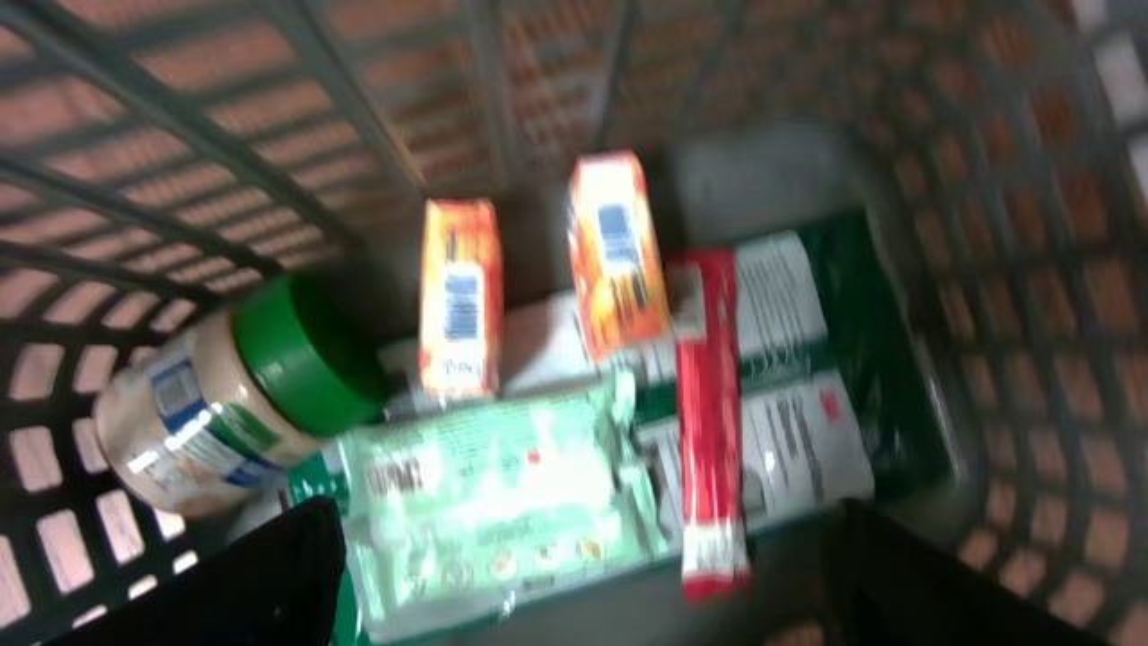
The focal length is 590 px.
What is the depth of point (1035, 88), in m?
0.203
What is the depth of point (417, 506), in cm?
24.4
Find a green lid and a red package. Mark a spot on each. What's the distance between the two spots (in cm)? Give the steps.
Green lid: pixel (309, 357), depth: about 20.3 cm
Red package: pixel (704, 275), depth: about 27.0 cm
Offset in the image plane: about 15.6 cm
Depth offset = 27.0 - 20.3 = 6.7 cm
Straight-line distance = sqrt(offset in the image plane^2 + depth offset^2) = sqrt(15.6^2 + 6.7^2) = 17.0 cm
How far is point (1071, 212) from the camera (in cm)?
20.8
